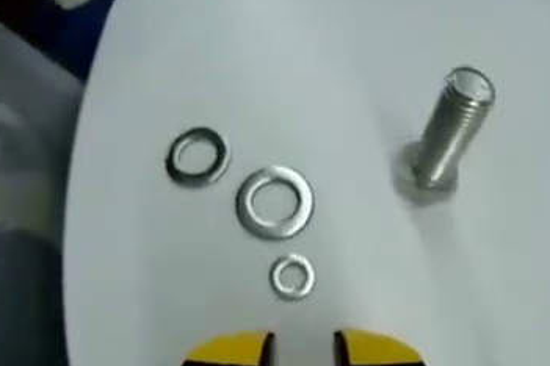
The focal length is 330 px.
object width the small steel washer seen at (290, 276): 2cm
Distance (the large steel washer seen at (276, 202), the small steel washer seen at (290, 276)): 4cm
